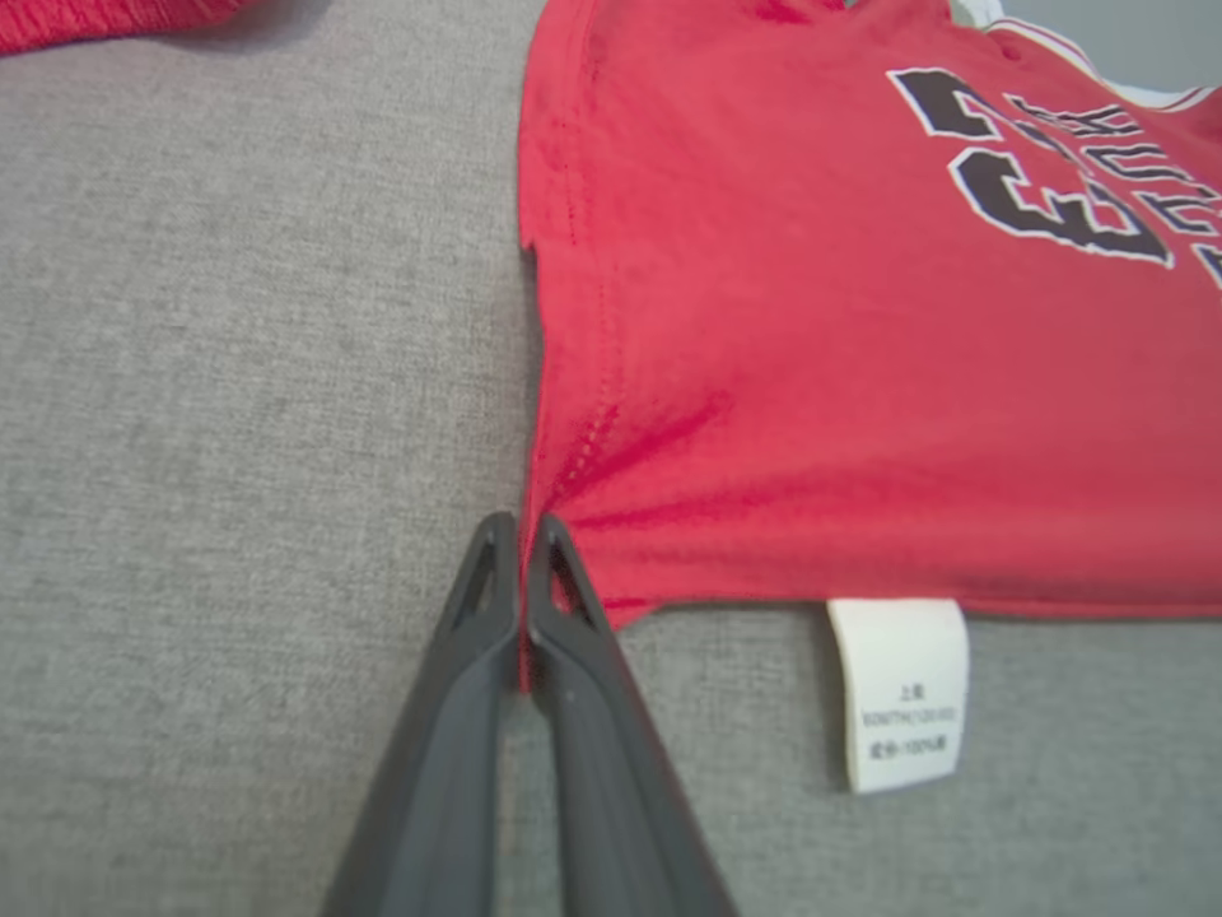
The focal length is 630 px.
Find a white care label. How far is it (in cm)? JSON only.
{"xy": [901, 693], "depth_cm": 10.0}
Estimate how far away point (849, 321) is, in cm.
14.2
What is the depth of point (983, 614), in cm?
11.7
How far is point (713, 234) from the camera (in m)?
0.150
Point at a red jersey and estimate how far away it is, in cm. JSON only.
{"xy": [867, 357], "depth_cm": 13.7}
